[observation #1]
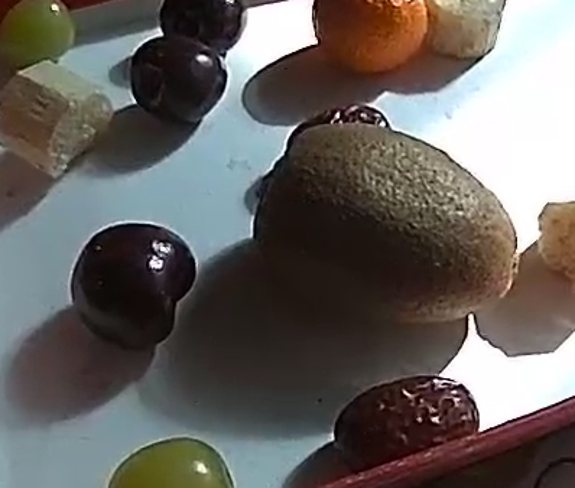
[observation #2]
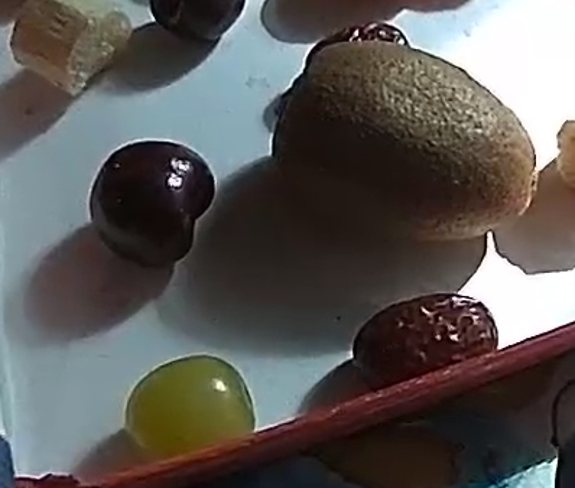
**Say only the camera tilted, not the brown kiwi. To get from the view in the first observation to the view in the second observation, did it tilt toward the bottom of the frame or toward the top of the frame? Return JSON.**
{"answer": "toward the bottom of the frame"}

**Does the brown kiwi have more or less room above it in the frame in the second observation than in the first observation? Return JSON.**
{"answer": "less"}

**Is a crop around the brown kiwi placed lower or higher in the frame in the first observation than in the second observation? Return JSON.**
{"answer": "lower"}

